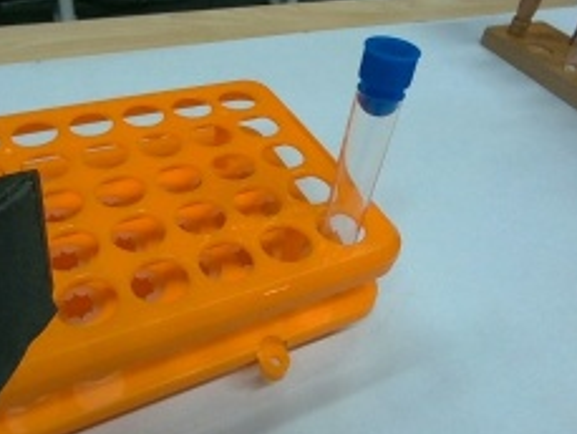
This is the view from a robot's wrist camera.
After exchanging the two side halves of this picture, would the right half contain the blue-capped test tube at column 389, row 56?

No

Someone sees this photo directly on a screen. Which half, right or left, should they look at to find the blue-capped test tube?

Right

